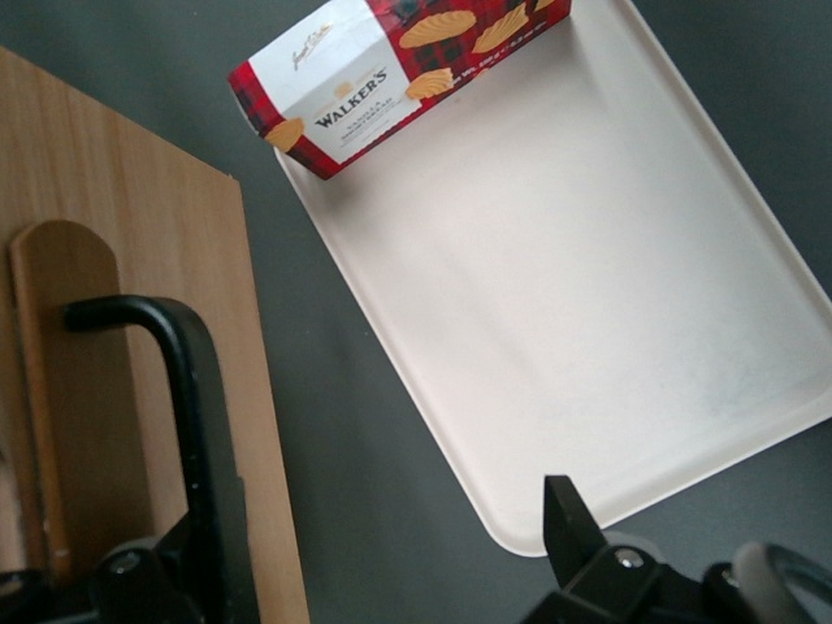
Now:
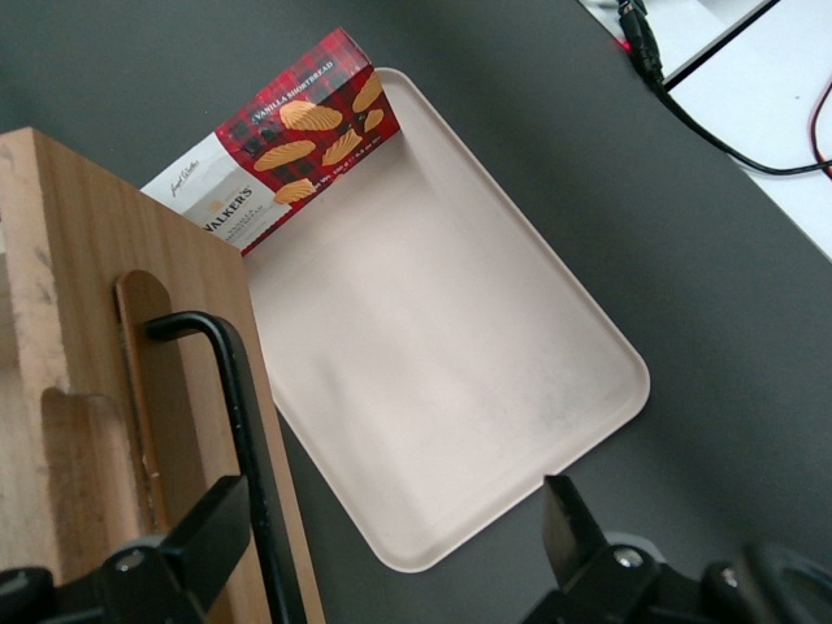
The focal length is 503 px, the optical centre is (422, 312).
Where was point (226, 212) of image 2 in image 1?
[353, 100]
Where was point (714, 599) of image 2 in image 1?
on the gripper
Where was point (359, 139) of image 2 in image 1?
[524, 21]
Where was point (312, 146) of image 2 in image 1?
[472, 21]
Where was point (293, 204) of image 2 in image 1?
[423, 101]
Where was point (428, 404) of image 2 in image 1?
[567, 367]
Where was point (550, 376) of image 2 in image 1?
[727, 351]
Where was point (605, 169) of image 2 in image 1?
out of view
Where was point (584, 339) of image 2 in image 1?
[778, 311]
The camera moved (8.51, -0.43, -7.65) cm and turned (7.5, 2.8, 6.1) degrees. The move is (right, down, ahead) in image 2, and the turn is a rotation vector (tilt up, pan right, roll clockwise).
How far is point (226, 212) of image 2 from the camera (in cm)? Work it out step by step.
Same point in image 1: (353, 100)
Lens distortion: small
Corrected for the turn = (353, 100) rotated by (-7.5, -2.8, -6.1) degrees = (313, 182)
Disparity in x = 313 - 226 = 87 px
Pixels from centre = 313 - 422 = -109 px
Depth = (focal length * move right - pixels from centre * move ahead) / disparity = (503 * 8.51 - (-109) * (-7.65)) / 87 = (4280.53 - 833.85) / 87 = 3446.68 / 87 = 39.6 cm
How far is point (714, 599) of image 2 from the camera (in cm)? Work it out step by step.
Same point in image 1: it moves with the camera, so can't triangulate
Depth ~ 8.7 cm
